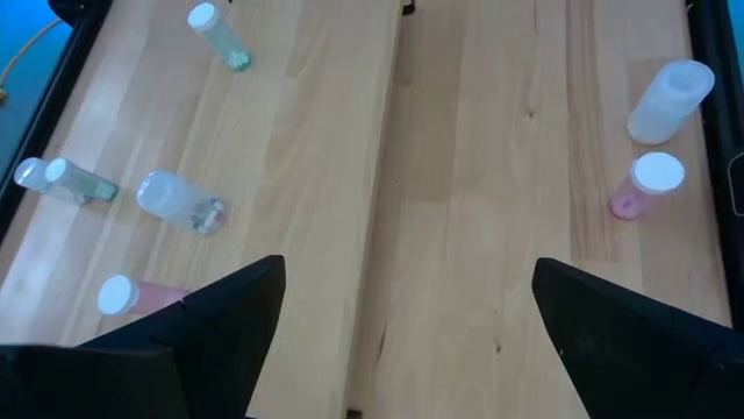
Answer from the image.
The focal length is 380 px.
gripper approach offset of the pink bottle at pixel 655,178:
129 mm
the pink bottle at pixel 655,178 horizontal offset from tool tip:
right by 163 mm
